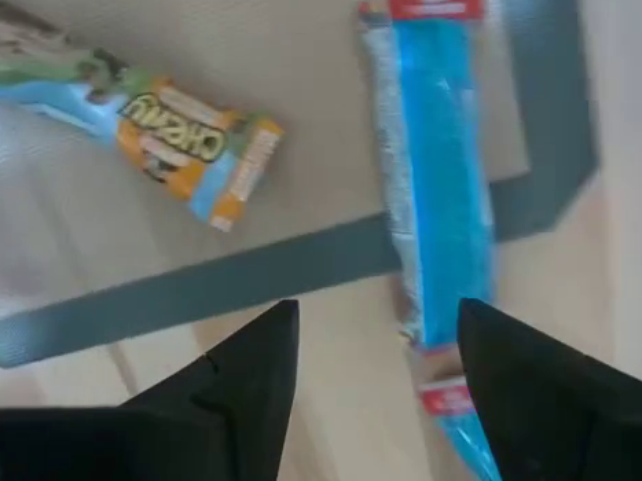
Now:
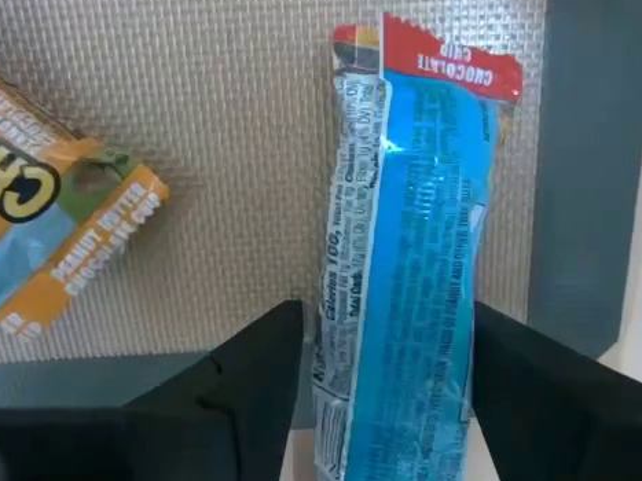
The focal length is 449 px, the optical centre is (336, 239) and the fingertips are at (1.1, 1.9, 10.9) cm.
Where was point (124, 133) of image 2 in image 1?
[252, 101]
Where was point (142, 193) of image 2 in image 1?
[269, 133]
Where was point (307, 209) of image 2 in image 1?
[365, 123]
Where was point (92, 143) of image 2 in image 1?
[237, 111]
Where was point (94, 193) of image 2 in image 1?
[242, 139]
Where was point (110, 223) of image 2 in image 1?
[254, 156]
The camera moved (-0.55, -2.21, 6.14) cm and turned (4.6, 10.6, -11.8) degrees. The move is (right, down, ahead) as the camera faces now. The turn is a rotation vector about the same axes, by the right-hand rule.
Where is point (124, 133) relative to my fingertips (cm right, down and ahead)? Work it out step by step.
In image 1: (252, 101)
Lens distortion: small
Corrected for the turn = (252, 101) rotated by (-4.6, -10.6, 11.8) degrees = (193, 111)
Shift in x = 193 - 124 = 69 px
Pixels from centre = 193 - 336 = -143 px
Depth = (focal length × move right - pixels from centre × move ahead) / shift = (449 × (-0.55) - (-143) × 6.14) / 69 = (-246.95 - (-878.02)) / 69 = 631.07 / 69 = 9.1 cm
Right of the camera = (x - centre x) × depth / focal length = (124 - 336) × 9.1 / 449 = -4.3 cm
Down from the camera = (y - centre y) × depth / focal length = (133 - 239) × 9.1 / 449 = -2.1 cm
Offset = (right, down, depth) - fingertips = (-4.3, -2.1, 9.1) - (1.1, 1.9, 10.9) = (-5.4, -4.0, -1.8) cm
Is that point where the fingertips would close? no
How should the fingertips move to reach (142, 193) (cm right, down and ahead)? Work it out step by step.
In image 1: (269, 133)
Lens distortion: small
Corrected for the turn = (269, 133) rotated by (-4.6, -10.6, 11.8) degrees = (204, 146)
Shift in x = 204 - 142 = 62 px
Pixels from centre = 204 - 336 = -132 px
Depth = (focal length × move right - pixels from centre × move ahead) / shift = (449 × (-0.55) - (-132) × 6.14) / 62 = (-246.95 - (-810.48)) / 62 = 563.53 / 62 = 9.1 cm
Right of the camera = (x - centre x) × depth / focal length = (142 - 336) × 9.1 / 449 = -3.9 cm
Down from the camera = (y - centre y) × depth / focal length = (193 - 239) × 9.1 / 449 = -0.9 cm
Offset = (right, down, depth) - fingertips = (-3.9, -0.9, 9.1) - (1.1, 1.9, 10.9) = (-5.0, -2.8, -1.8) cm
Is that point where the fingertips would close? no
